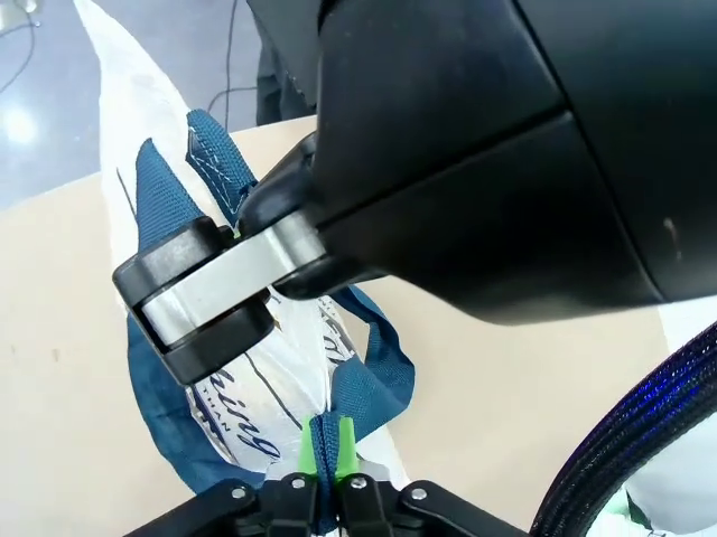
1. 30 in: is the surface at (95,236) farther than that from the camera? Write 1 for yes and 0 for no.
0
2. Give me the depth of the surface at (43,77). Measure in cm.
119.1 cm from the camera.
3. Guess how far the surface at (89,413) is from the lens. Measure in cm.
Depth: 35.0 cm.
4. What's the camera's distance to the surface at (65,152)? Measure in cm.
119.3 cm or so.
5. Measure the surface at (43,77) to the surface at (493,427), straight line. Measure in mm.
That's roughly 1915 mm.
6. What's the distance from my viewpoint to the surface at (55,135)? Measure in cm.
It's 118.7 cm away.
